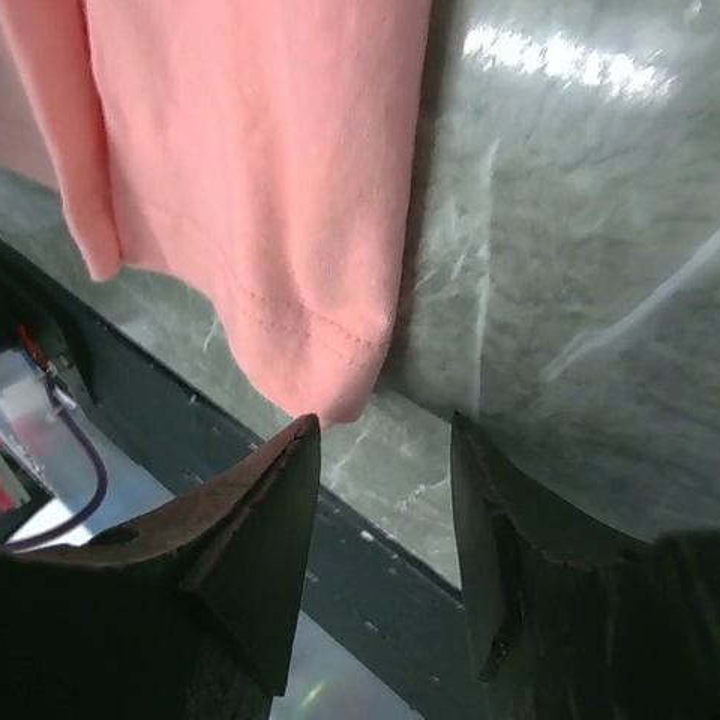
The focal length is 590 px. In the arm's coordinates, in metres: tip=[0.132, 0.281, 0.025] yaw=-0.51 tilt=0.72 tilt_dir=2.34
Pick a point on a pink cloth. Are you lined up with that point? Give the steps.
Pink cloth: pixel (228, 138)
Where the gripper would land if lowered vertically: (417, 402)
Offset right in the picture ≈ -0.051 m
Offset up in the picture ≈ 0.062 m
Picture right, in the arm's axes = (cos(yaw), sin(yaw)) = (cos(-0.51), sin(-0.51)) = (0.873, -0.488)
Picture up, in the arm's axes = (-sin(yaw), cos(yaw)) = (0.488, 0.873)
Move = offset right · picture right + offset up · picture up = -0.051 · (0.873, -0.488) + 0.062 · (0.488, 0.873) = (-0.014, 0.079) m
Goal = tip + move = (0.132, 0.281) + (-0.014, 0.079) = (0.118, 0.360) m
Length of the move = √((-0.014)² + 0.079²) = 0.080 m
Lined up (within 0.02 m)? 0.080 ≥ 0.02, so no
